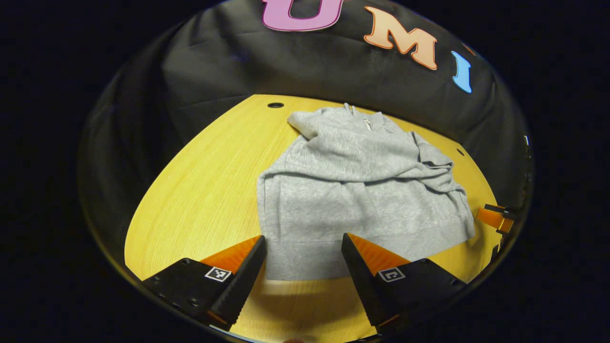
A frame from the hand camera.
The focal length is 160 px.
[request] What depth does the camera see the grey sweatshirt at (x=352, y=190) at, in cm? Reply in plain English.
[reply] The grey sweatshirt at (x=352, y=190) is at a depth of 19.9 cm.
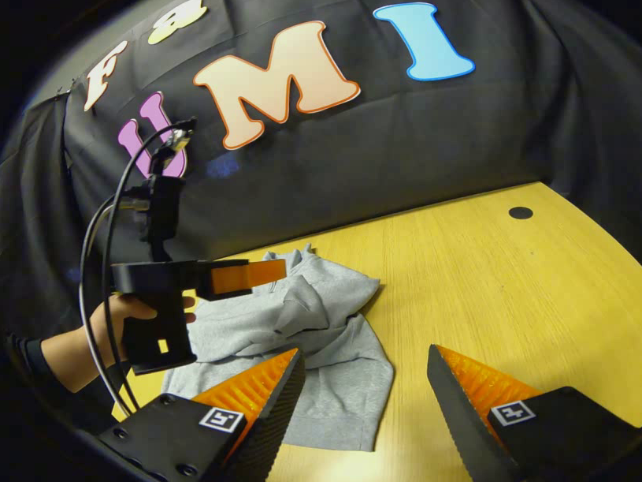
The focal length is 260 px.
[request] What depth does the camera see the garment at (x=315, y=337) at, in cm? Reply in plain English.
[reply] The garment at (x=315, y=337) is at a depth of 33.8 cm.
